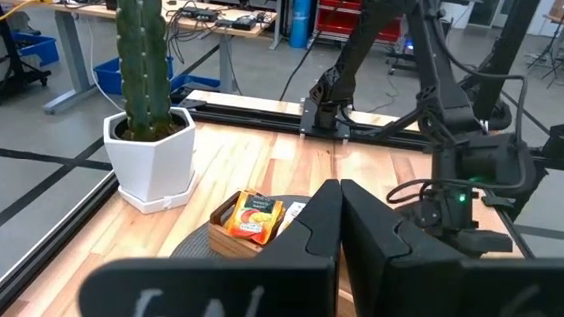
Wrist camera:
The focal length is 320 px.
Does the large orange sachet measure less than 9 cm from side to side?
yep
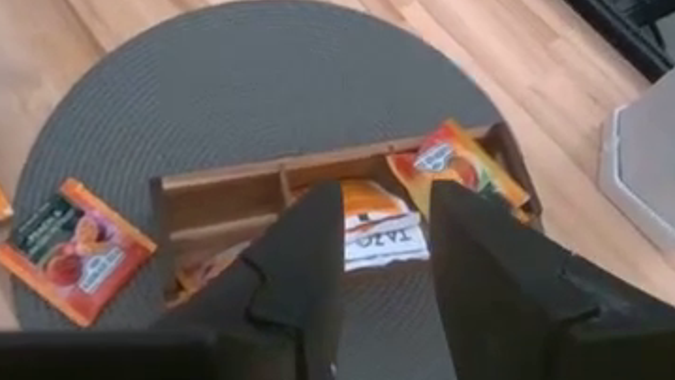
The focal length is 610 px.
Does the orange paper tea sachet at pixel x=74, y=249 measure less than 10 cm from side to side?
yep
